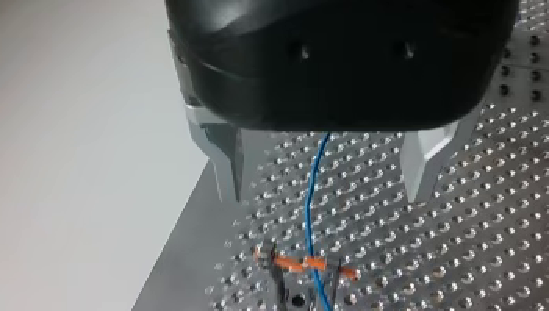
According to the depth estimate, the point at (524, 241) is 37 cm from the camera.
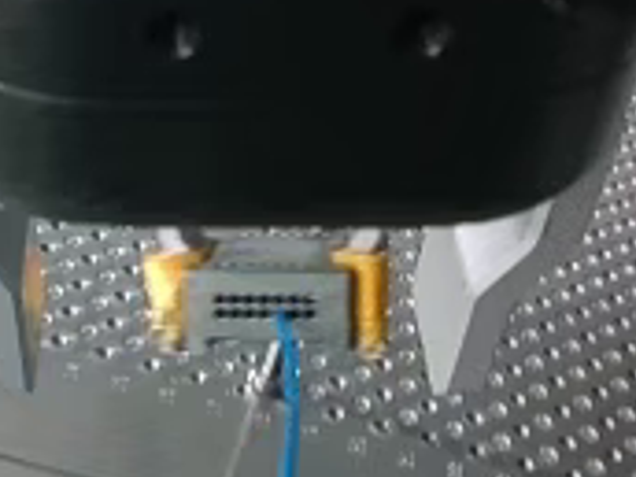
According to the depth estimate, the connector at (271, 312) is 32 cm from the camera.
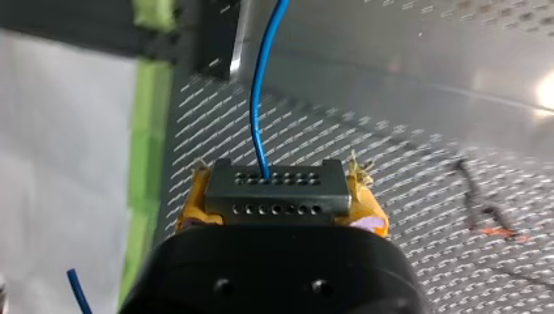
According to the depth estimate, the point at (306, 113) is 47 cm from the camera.
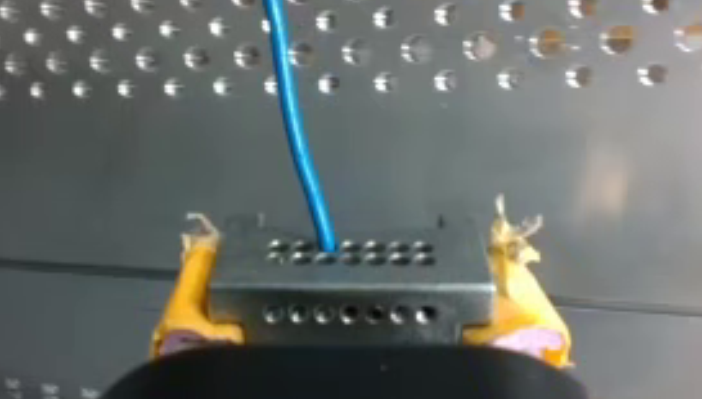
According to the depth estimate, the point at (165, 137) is 28 cm from the camera.
